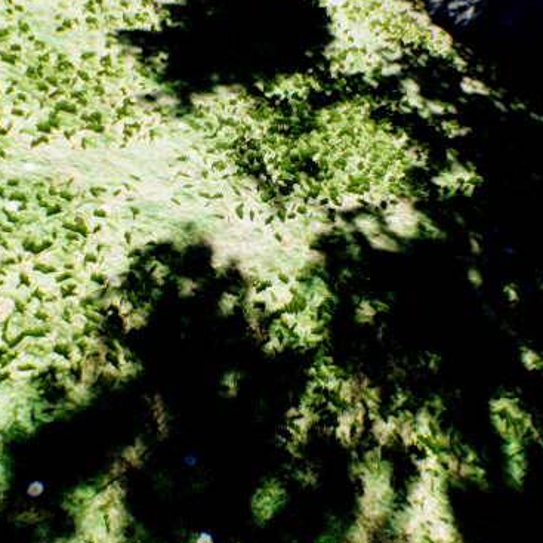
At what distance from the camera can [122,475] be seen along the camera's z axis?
245 centimetres

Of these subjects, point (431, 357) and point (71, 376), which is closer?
point (71, 376)

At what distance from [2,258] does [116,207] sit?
0.90 metres

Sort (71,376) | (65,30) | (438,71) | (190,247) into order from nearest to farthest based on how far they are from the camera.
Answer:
(71,376)
(190,247)
(65,30)
(438,71)

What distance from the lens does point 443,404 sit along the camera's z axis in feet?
10.9

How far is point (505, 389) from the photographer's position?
3545 mm

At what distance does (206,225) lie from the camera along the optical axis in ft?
12.0

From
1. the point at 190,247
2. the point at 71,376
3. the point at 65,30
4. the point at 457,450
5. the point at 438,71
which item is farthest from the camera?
the point at 438,71

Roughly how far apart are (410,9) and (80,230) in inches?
323

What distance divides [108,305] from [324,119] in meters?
3.36

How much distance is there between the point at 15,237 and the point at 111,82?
7.31 feet

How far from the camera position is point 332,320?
11.2ft

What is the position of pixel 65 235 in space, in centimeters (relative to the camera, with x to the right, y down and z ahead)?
(-131, -24, 294)

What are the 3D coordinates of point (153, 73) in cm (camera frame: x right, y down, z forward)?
(-127, -213, 476)

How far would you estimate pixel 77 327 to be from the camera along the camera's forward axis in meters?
2.75

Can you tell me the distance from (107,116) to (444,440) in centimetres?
359

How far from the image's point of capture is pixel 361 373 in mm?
3289

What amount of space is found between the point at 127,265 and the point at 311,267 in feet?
4.49

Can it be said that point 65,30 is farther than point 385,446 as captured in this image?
Yes

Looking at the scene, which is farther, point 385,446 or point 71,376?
point 385,446

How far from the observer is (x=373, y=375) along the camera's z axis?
3302 millimetres

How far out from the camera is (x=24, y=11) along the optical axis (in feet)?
15.1

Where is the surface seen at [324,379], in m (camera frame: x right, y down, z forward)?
(0.32, 0.64, 3.12)
